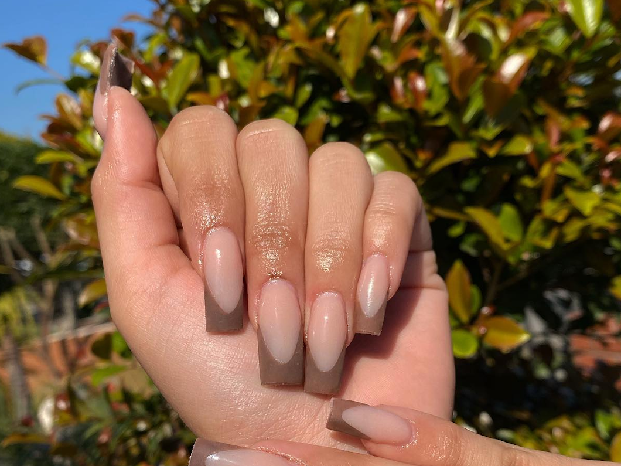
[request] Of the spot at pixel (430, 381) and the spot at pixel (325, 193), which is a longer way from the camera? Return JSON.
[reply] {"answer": "spot at pixel (430, 381)"}
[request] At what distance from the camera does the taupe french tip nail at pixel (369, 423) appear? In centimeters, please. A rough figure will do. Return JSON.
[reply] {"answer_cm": 15}
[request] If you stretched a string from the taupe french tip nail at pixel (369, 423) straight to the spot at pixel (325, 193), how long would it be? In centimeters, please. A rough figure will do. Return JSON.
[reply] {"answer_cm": 5}
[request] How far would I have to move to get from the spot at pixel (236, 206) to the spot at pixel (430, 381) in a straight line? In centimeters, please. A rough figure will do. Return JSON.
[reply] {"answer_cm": 7}
